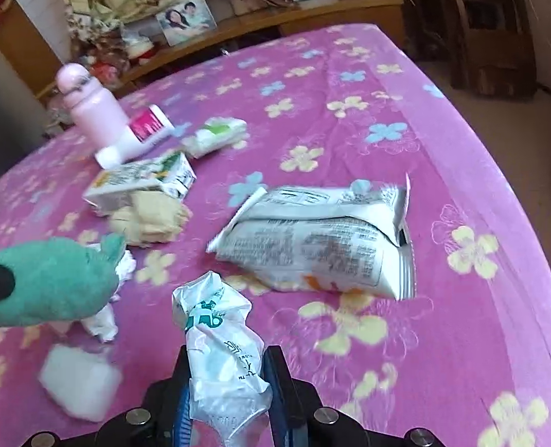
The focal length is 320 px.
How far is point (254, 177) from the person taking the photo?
285mm

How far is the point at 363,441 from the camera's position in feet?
0.205

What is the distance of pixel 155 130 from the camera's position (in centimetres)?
38.3

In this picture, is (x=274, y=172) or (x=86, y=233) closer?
(x=274, y=172)

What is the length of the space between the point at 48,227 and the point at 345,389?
447mm

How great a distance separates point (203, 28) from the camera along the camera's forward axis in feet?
4.230

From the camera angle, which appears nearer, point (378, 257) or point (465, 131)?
point (378, 257)

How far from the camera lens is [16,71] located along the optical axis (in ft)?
4.529

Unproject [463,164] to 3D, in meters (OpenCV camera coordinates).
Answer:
(0.155, -0.054, 0.226)

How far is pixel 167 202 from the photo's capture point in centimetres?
24.5

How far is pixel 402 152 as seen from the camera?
9.98 inches

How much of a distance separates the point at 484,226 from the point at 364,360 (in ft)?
0.408

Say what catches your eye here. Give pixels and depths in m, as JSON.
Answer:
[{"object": "silver snack bag", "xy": [324, 240], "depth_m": 0.176}, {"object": "crumpled white plastic wrapper", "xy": [221, 343], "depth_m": 0.097}]

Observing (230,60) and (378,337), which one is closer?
(378,337)

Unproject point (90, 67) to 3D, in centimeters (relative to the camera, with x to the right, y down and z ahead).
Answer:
(-87.4, -83.9, 126.8)

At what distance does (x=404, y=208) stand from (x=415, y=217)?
28 mm

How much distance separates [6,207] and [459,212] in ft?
2.784

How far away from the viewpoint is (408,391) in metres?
0.132
